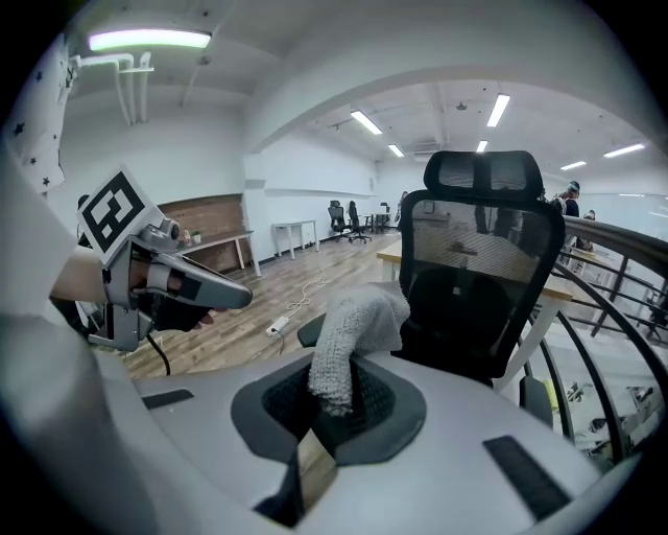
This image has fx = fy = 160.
the cloth @ (355, 328) z distance from camera	0.10 meters.
the chair @ (480, 273) range from camera	0.36 meters.
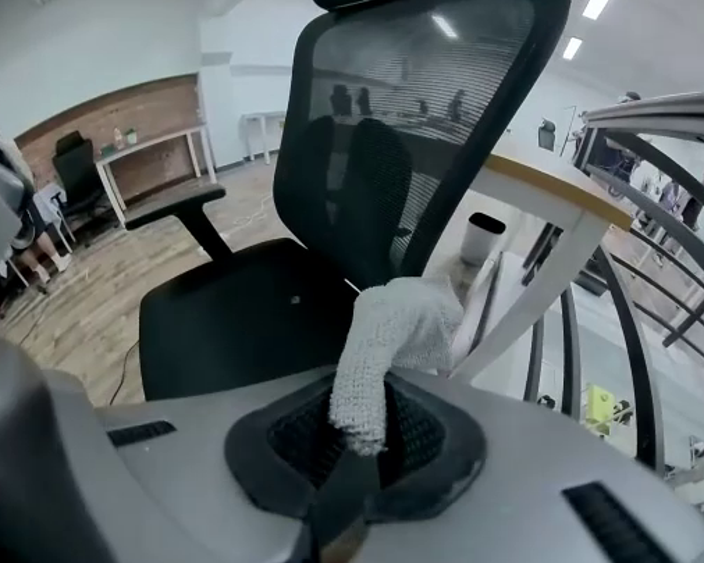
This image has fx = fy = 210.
the surface at (536, 356) z distance from camera	0.50 meters.
the surface at (287, 191) range from camera	0.45 meters.
